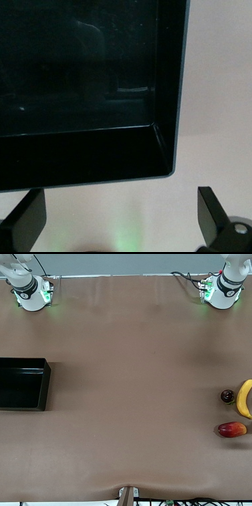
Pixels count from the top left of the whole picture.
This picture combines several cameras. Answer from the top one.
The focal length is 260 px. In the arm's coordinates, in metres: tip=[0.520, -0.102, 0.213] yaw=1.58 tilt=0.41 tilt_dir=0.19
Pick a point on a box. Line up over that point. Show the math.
Box: at (180, 69)
Where the gripper would land: (115, 60)
Error right in the image ≈ 0.065 m
Error up in the image ≈ 0.025 m, ignoring height (the point only appears below the landing spot because of the viewpoint)
Image right, in the arm's axes = (cos(yaw), sin(yaw)) = (cos(1.58), sin(1.58)) = (-0.009, 1.000)
Image up, in the arm's axes = (-sin(yaw), cos(yaw)) = (-1.000, -0.009)
Move = error right × image right + error up × image up = 0.065 × (-0.009, 1.000) + 0.025 × (-1.000, -0.009) = (-0.026, 0.065) m
Goal = tip + move = (0.520, -0.102) + (-0.026, 0.065) = (0.494, -0.037) m
Distance to move = √((-0.026)² + 0.065²) = 0.070 m
Lined up to begin with (within 0.02 m)? 0.070 ≥ 0.02, so no
